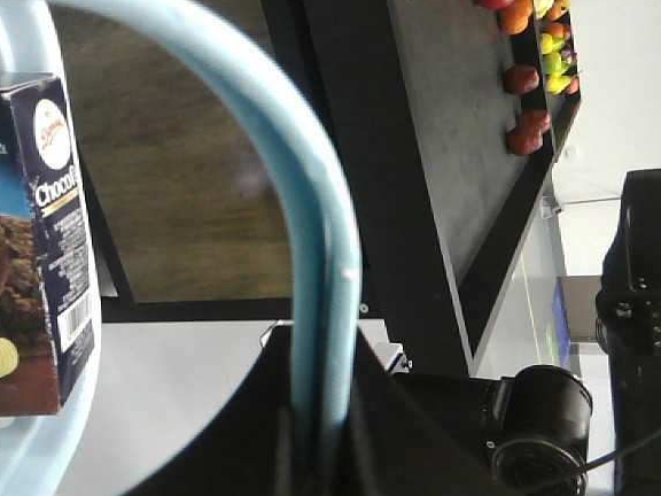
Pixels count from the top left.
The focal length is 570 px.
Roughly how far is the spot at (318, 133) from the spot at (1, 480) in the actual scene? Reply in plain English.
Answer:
The distance separating the spot at (318, 133) and the spot at (1, 480) is roughly 24.0 cm.
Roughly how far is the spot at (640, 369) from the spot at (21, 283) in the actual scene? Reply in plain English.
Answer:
The distance separating the spot at (640, 369) and the spot at (21, 283) is roughly 33.6 cm.
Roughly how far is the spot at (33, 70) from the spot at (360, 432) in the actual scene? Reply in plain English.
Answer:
The distance separating the spot at (33, 70) and the spot at (360, 432) is roughly 22.6 cm.
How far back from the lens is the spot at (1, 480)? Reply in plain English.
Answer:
The distance from the camera to the spot at (1, 480) is 24.2 cm.
